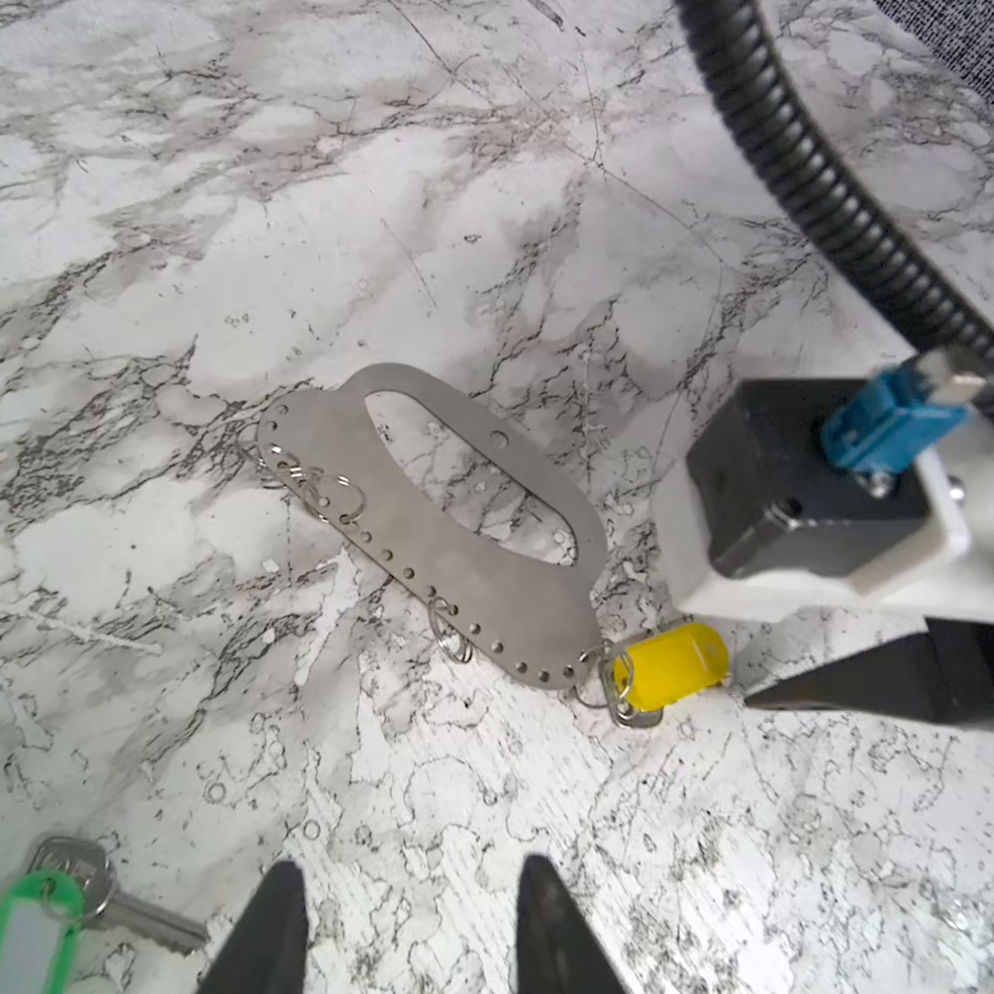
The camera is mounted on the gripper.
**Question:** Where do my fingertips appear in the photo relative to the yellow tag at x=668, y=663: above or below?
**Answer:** below

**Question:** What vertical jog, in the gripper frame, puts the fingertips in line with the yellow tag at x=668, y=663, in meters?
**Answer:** 0.068 down

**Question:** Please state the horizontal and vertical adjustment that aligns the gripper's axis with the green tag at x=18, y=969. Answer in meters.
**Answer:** 0.101 to the left, then 0.094 down

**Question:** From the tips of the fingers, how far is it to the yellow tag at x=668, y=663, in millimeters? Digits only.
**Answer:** 177

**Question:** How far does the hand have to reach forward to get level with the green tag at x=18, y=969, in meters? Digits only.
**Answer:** 0.049

